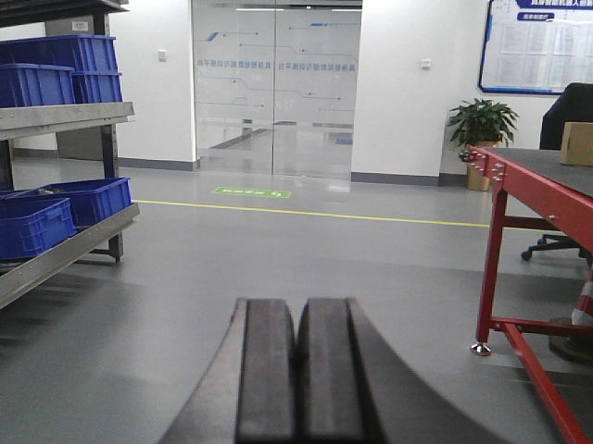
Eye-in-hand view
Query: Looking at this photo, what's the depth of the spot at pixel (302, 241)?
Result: It's roughly 298 cm from the lens.
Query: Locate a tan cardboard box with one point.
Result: (576, 144)
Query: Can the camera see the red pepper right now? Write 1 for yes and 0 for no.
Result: 0
